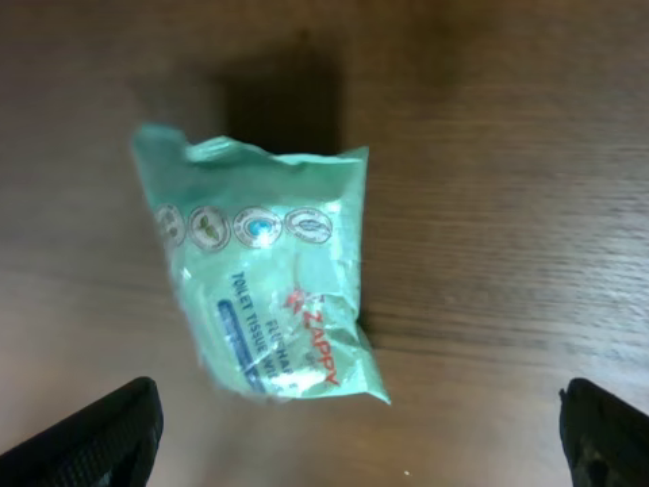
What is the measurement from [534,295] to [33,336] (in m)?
0.293

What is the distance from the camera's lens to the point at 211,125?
0.529 feet

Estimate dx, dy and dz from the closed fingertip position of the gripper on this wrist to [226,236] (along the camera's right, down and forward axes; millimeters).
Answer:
(-33, -36, 26)

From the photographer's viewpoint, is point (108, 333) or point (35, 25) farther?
point (108, 333)

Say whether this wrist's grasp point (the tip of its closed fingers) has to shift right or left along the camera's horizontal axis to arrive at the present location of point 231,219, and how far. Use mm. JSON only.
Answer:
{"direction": "left", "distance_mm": 31}

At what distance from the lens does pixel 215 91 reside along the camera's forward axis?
0.503 feet

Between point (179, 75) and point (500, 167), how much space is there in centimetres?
11.3

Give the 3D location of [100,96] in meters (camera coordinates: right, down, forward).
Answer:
(-0.084, -0.055, 0.170)

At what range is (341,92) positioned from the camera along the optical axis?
5.49 inches

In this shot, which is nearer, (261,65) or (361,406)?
(261,65)

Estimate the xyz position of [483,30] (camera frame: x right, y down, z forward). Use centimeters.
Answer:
(4.4, -5.9, 11.7)

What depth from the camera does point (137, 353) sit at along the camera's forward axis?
0.262 meters

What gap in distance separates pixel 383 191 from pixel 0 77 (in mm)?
157

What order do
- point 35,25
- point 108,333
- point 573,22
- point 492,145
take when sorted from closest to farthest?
point 573,22
point 492,145
point 35,25
point 108,333

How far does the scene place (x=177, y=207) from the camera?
0.401 ft

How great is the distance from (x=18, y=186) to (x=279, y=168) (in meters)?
0.159

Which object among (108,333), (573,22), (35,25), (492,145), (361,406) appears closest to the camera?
(573,22)

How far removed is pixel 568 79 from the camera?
0.117 m

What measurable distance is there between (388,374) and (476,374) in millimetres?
41

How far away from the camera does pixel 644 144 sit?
4.70 inches

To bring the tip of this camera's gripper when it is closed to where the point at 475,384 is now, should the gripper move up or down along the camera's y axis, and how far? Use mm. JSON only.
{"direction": "down", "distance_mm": 29}

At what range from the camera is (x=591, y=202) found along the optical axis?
13.3 cm

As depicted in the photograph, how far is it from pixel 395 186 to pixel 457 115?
0.104 ft

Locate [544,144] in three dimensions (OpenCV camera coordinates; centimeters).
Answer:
(6.7, -3.0, 12.8)

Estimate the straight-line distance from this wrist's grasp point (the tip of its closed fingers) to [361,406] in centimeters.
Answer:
14.1

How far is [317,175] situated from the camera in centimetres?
12.0

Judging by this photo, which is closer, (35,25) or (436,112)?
(436,112)
